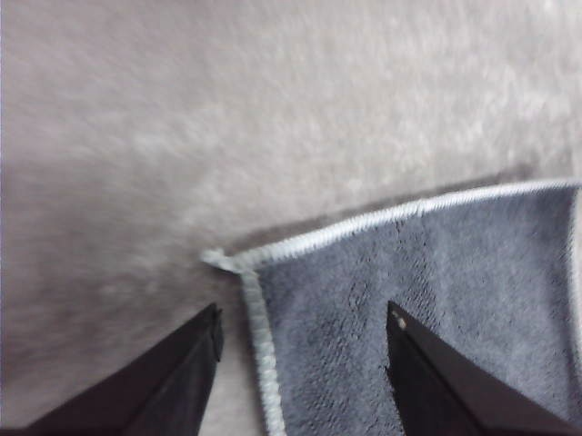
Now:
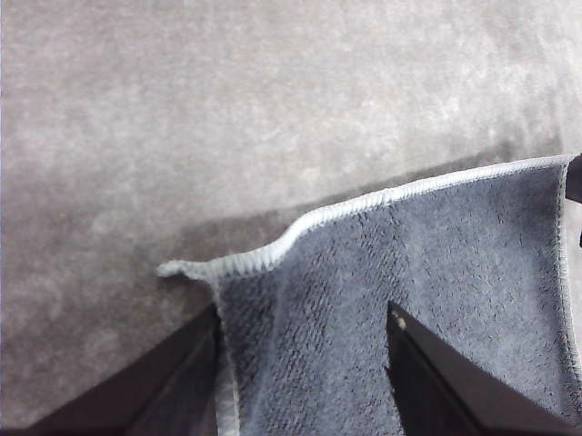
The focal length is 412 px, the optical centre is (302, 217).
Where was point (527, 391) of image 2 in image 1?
[537, 396]
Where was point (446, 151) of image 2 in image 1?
[470, 169]
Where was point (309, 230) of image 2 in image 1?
[353, 233]
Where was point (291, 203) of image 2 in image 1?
[338, 208]
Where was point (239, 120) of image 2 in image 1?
[299, 135]
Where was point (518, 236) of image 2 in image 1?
[533, 250]
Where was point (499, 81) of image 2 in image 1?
[519, 108]
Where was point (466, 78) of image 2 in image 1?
[489, 104]
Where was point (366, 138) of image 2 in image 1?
[402, 154]
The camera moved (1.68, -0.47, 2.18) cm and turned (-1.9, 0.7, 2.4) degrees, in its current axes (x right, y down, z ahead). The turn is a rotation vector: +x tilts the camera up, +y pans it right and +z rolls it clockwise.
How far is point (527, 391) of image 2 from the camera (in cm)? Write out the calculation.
Same point in image 1: (537, 396)
Lens distortion: small
Without the rotation = (537, 396) rotated by (1.9, -0.7, -2.4) degrees = (534, 369)
Disparity in y = 369 - 391 = -22 px
Pixels from centre = 369 - 217 = 152 px
Depth = (focal length * move down - pixels from centre * move ahead) / disparity = (412 * (-0.47) - 152 * 2.18) / (-22) = (-193.64 - 331.36) / (-22) = -525 / (-22) = 23.9 cm
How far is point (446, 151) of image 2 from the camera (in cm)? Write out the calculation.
Same point in image 1: (470, 169)
Lens distortion: small
Without the rotation = (470, 169) rotated by (1.9, -0.7, -2.4) degrees = (462, 148)
Disparity in x = 462 - 446 = 16 px
Pixels from centre = 462 - 302 = 160 px
Depth = (focal length * move right - pixels from centre * move ahead) / disparity = (412 * 1.68 - 160 * 2.18) / 16 = (692.16 - 348.8) / 16 = 343.36 / 16 = 21.5 cm
